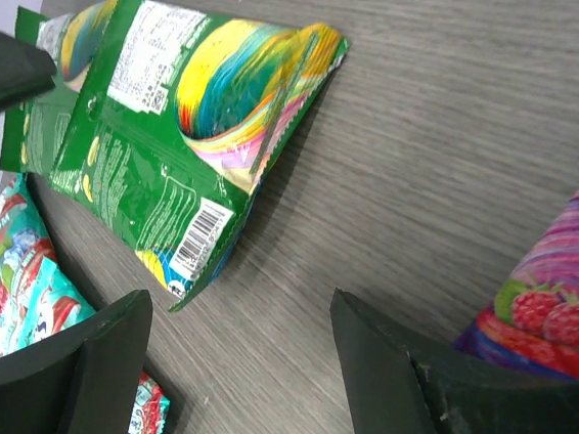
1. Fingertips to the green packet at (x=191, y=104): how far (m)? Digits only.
0.090
